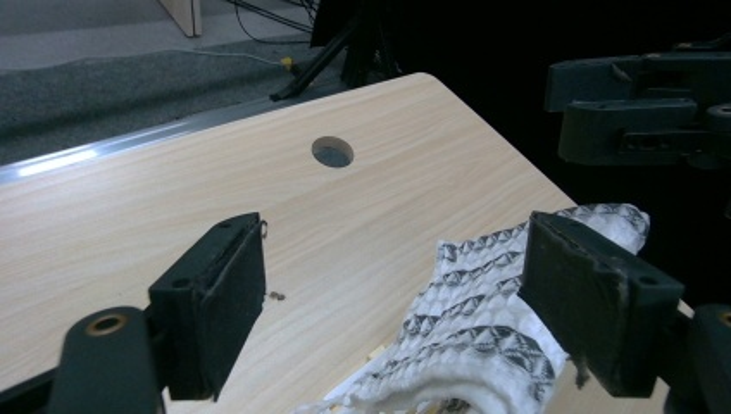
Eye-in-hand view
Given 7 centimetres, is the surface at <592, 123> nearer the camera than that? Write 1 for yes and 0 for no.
0

